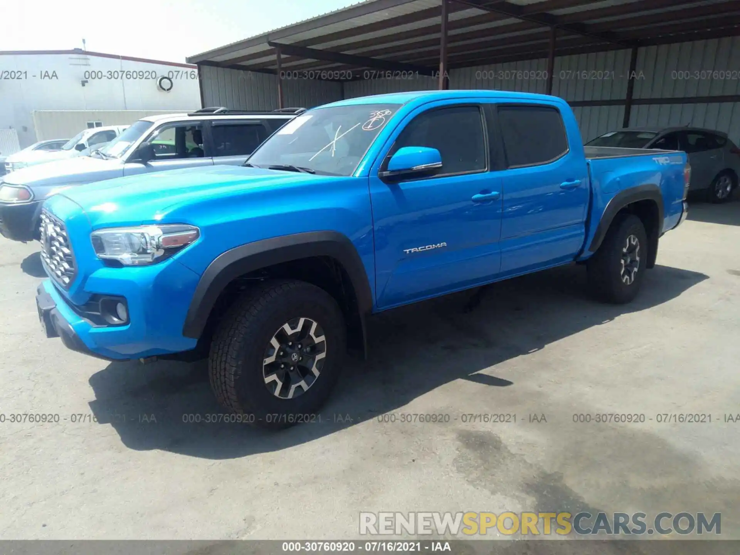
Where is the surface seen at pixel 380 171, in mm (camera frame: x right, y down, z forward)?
(67, -669, 3234)

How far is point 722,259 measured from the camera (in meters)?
6.94

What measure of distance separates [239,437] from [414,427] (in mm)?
1052

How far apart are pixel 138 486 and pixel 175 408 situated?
785 millimetres

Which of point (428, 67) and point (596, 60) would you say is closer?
point (596, 60)

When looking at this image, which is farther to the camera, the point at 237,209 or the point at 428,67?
the point at 428,67

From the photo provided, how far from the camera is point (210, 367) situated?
291 cm

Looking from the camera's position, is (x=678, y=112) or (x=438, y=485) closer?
(x=438, y=485)

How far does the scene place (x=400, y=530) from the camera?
2.34m

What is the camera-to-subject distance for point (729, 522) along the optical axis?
2.37m

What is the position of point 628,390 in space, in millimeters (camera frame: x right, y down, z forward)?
(1778, 777, 3525)

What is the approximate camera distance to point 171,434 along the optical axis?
10.1 feet

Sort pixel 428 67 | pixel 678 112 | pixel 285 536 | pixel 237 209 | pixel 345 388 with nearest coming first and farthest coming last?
1. pixel 285 536
2. pixel 237 209
3. pixel 345 388
4. pixel 678 112
5. pixel 428 67

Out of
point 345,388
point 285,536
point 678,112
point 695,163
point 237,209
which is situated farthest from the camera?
point 678,112

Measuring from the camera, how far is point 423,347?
4262mm

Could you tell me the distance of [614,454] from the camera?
286cm

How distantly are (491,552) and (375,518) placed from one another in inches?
21.3

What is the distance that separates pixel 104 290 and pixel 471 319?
3.24 metres

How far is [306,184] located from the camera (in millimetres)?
3014

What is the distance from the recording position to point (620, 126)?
1512cm

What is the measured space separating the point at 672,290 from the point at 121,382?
18.1 ft

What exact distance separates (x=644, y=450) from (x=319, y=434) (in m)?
1.86

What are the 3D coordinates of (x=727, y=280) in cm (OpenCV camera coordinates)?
(419, 3, 600)
